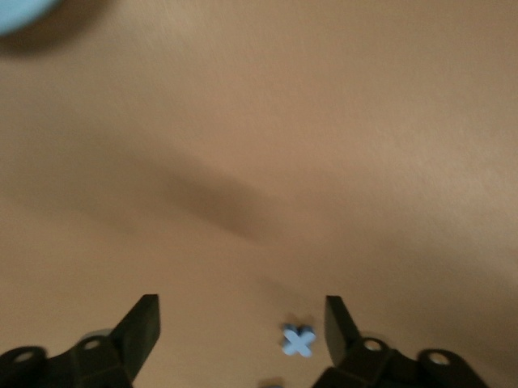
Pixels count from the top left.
Prompt: To aim at the round blue plastic plate near 19,14, must I shift up or down in what my camera sees?
Response: up

Prompt: Is the round blue plastic plate near 19,14 on the left or right of the gripper as seen in the photo?
Response: left

Prompt: What's the approach distance from the fingertips to the round blue plastic plate near 19,14? (in millimeters) Just the number.
Response: 28

